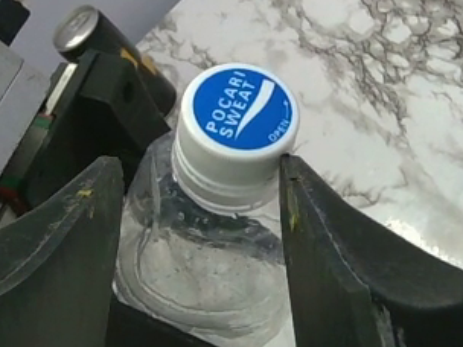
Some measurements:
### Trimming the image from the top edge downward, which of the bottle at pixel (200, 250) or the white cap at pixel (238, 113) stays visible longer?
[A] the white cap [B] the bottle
B

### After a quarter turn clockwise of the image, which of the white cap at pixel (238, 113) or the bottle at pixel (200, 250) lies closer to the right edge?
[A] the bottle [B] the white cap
B

